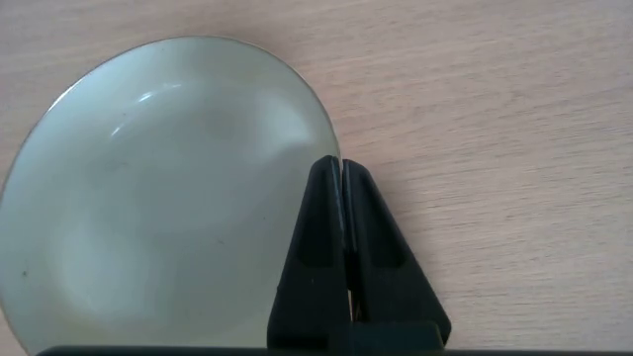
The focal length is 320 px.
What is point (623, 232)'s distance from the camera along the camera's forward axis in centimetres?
13.1

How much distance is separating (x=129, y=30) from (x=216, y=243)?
0.140 m

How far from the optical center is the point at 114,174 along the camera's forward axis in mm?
163

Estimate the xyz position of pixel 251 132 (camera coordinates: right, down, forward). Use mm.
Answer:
(-30, -21, 154)

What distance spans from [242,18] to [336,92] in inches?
2.80

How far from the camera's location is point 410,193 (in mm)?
146

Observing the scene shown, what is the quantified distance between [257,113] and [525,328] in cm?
14.8

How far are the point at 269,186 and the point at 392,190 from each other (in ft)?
0.184

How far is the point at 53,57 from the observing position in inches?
7.71

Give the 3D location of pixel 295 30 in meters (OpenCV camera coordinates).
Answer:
(-0.011, -0.079, 0.172)

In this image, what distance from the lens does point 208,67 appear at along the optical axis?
0.516 ft

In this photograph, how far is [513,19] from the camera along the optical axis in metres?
0.157

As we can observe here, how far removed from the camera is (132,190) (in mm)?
161

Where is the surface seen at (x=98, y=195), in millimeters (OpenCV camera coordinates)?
(-109, 9, 161)

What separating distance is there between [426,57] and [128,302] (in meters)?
0.182

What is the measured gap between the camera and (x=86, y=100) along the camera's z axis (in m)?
0.163

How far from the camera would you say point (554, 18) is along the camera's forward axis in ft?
0.506

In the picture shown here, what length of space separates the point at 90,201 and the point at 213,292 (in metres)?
0.079
